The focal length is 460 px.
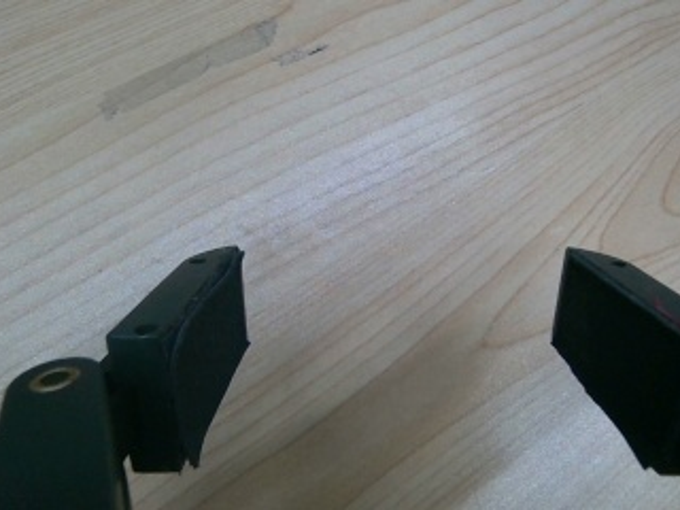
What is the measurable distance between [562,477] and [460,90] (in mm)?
118

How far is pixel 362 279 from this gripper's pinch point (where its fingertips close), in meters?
0.017

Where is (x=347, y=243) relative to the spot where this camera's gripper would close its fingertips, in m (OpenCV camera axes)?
(-0.012, -0.011, 0.019)

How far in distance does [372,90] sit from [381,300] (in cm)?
7.0

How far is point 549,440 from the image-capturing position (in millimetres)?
116

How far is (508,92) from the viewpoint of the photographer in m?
0.151

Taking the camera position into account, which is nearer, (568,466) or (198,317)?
(198,317)

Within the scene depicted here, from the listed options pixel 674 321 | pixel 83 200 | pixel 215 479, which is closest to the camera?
pixel 674 321

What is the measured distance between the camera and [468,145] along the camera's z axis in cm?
14.4

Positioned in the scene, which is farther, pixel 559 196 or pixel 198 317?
pixel 559 196

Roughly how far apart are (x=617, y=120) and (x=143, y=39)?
158 millimetres

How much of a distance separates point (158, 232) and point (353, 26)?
9.5 centimetres

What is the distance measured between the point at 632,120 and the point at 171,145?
14.9cm

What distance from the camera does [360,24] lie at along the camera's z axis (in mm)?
158

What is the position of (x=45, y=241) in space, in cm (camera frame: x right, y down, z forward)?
(-8.0, -0.4, 12.8)

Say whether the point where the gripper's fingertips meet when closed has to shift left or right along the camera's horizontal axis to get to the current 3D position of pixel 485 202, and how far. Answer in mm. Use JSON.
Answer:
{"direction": "right", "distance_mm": 30}

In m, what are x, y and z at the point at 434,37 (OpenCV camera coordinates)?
(0.033, -0.075, 0.158)

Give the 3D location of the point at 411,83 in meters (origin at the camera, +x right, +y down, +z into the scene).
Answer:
(0.023, -0.056, 0.151)

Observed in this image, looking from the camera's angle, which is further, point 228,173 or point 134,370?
point 228,173

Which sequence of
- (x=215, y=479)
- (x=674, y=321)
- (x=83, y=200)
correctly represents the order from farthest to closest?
(x=83, y=200) > (x=215, y=479) > (x=674, y=321)

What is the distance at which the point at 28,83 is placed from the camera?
5.68 inches

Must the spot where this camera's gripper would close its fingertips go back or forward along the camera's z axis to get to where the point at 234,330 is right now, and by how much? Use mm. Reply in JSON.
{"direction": "back", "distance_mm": 21}

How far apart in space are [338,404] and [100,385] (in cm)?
6.6

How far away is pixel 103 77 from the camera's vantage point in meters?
0.146

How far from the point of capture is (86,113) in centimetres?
14.2

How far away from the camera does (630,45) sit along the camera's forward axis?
160 mm

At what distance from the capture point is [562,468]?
0.375 ft
